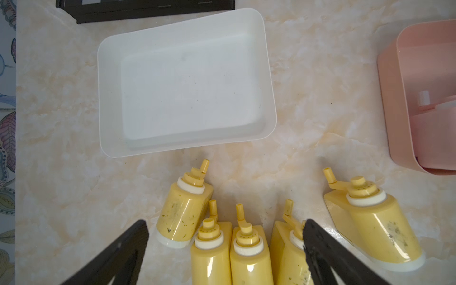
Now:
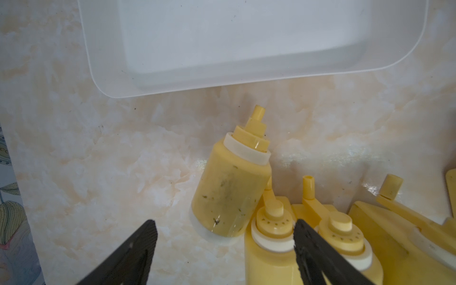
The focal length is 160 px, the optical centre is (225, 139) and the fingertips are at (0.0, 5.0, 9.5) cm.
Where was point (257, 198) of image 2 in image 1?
[195, 215]
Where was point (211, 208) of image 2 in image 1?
[166, 222]
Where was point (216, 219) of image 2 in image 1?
[168, 228]
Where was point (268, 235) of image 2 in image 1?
[203, 240]
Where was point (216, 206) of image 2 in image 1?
[169, 220]
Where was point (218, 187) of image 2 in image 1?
[170, 208]
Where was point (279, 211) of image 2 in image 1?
[210, 224]
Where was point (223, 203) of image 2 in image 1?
[173, 218]
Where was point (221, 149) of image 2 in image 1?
[173, 186]
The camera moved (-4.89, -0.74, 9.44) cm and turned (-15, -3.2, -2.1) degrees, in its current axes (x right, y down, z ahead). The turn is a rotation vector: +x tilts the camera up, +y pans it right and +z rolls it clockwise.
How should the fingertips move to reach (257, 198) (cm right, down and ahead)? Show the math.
Match in image 1: (195, 215)
Lens distortion: small
Corrected for the turn = (195, 215) rotated by (15, 3.2, 2.1) degrees = (204, 167)
Disparity in x = 204 - 257 = -53 px
Pixels from centre = 204 - 225 = -21 px
Depth = (focal length × move right - pixels from centre × move ahead) / disparity = (160 × (-4.89) - (-21) × 9.44) / (-53) = (-782.4 - (-198.24)) / (-53) = -584.16 / (-53) = 11.0 cm
Right of the camera ≈ 2.2 cm
Down from the camera ≈ 3.8 cm
Offset = (right, down, depth) - fingertips = (2.2, 3.8, 11.0) - (0.0, 5.0, 9.5) = (2.2, -1.2, 1.5) cm
Would the fingertips close on that exact spot? no
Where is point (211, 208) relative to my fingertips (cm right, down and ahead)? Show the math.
Match in image 1: (166, 222)
Lens distortion: small, but non-square pixels can throw off triangulation
Estimated depth ≈ 10.4 cm
Right of the camera ≈ -1.0 cm
Down from the camera ≈ 4.2 cm
Offset = (right, down, depth) - fingertips = (-1.0, 4.2, 10.4) - (0.0, 5.0, 9.5) = (-1.0, -0.8, 0.9) cm
Would the fingertips close on that exact spot? maybe
